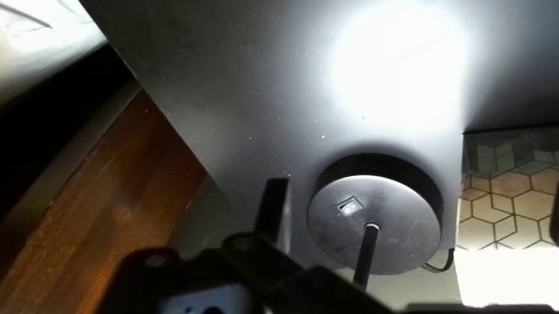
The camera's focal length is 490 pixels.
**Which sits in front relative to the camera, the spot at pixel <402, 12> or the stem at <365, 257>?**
Closer: the spot at pixel <402, 12>

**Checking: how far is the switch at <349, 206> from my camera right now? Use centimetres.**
I'd say 40.6 cm.

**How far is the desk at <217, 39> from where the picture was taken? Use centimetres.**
About 39.0 cm.

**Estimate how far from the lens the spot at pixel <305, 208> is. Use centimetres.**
The camera is 46.8 cm from the spot at pixel <305, 208>.

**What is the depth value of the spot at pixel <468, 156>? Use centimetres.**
The depth is 34.4 cm.

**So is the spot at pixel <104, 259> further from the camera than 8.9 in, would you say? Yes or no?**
yes

